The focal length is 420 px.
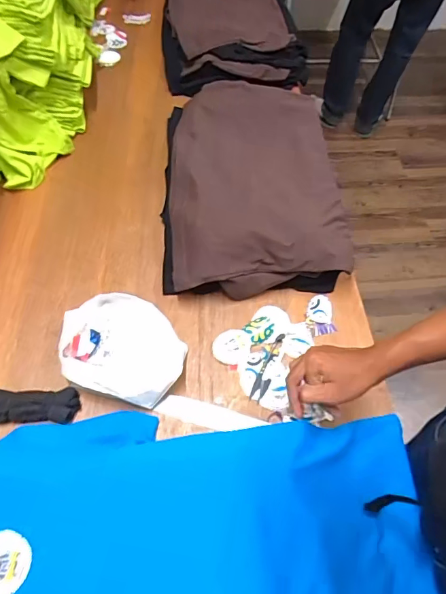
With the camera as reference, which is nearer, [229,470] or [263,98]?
[229,470]

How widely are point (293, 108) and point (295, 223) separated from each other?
0.38m

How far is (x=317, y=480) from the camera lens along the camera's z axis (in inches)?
23.31

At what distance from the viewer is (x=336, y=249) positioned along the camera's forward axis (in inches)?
28.58

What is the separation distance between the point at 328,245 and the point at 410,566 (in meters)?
0.48

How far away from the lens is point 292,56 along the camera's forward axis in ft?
3.42

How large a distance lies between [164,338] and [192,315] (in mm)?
78

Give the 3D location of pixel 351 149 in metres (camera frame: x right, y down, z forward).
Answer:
(0.674, -0.777, 2.065)

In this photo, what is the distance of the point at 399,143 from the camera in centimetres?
212.1

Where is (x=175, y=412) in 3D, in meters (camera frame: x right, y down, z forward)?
(-0.071, 0.175, 0.679)

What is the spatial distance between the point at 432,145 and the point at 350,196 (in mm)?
671

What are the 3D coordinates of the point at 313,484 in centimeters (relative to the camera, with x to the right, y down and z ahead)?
(12.4, 24.9, 58.9)

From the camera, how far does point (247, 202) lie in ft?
2.44

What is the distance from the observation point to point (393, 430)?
66.2cm

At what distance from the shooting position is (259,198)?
2.474 ft

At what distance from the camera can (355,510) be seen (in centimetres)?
59.4

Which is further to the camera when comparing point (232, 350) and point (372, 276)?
point (372, 276)

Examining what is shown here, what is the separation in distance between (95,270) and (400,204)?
1.61m

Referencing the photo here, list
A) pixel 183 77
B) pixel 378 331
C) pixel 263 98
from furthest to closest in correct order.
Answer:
pixel 378 331 > pixel 183 77 > pixel 263 98

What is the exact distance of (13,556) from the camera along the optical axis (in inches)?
20.02

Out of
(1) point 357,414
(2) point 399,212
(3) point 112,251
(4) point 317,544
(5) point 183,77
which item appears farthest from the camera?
(2) point 399,212

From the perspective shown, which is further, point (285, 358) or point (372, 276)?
point (372, 276)

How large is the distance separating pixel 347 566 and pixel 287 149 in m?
0.75
